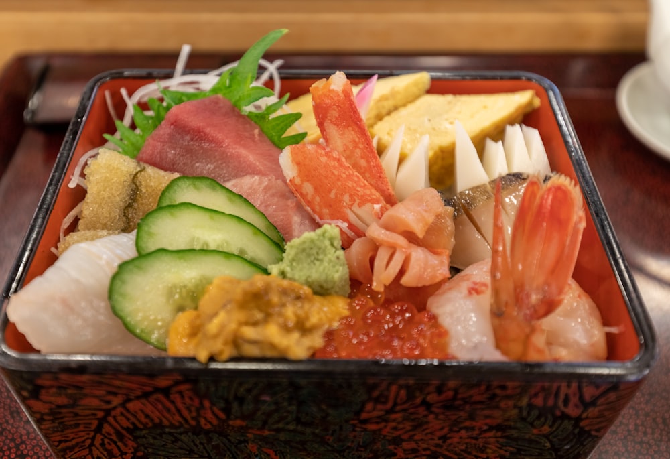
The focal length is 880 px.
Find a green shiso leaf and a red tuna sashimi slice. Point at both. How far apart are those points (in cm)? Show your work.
Green shiso leaf: pixel (226, 89), depth ≈ 26.7 cm
Red tuna sashimi slice: pixel (211, 143), depth ≈ 25.0 cm
Gap across the image ≈ 1.8 cm
Depth gap = 26.7 - 25.0 = 1.7 cm
Distance = sqrt(gap across the image^2 + depth gap^2) = sqrt(1.8^2 + 1.7^2) = 2.5 cm
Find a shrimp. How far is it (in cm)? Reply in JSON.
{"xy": [526, 287], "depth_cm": 20.2}
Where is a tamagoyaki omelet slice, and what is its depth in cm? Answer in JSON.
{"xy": [443, 123], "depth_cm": 27.4}
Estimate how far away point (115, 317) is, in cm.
21.1
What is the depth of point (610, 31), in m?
0.368
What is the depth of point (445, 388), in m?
0.197
